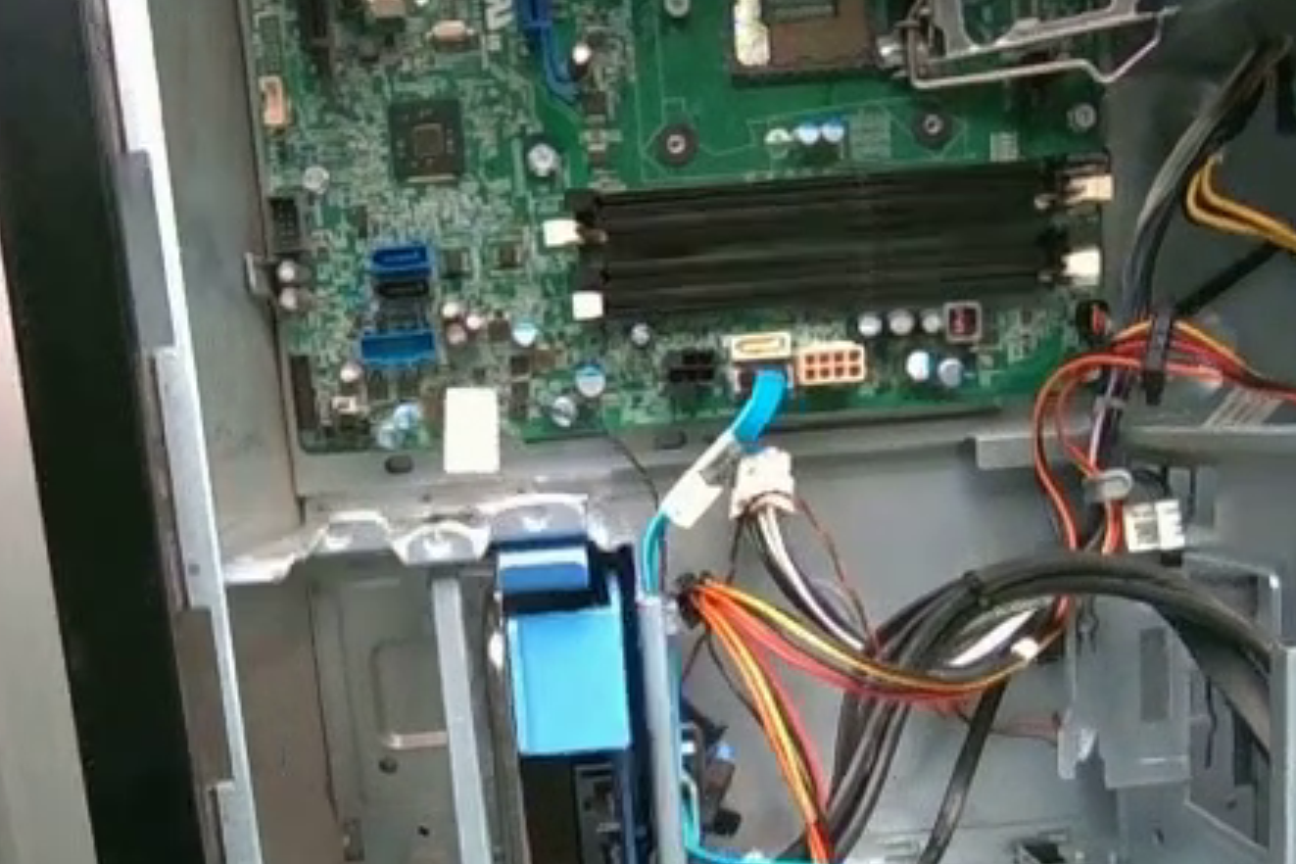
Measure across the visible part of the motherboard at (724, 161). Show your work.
Physical span: about 24.6 cm
Edge pixels: (262, 166), (1097, 158)
Apparent span = sqrt((1097 - 262)^2 + (166 - 158)^2) = 835 px
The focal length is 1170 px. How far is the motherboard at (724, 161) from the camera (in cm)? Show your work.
Depth = focal length * physical span / apparent span = 1170 * 24.6 / 835 = 34.5 cm
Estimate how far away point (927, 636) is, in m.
0.33
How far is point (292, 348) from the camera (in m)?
0.35
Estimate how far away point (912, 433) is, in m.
0.37
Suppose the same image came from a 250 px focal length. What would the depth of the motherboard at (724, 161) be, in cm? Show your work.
Depth = focal length * physical span / apparent span = 250 * 24.6 / 835 = 7.4 cm
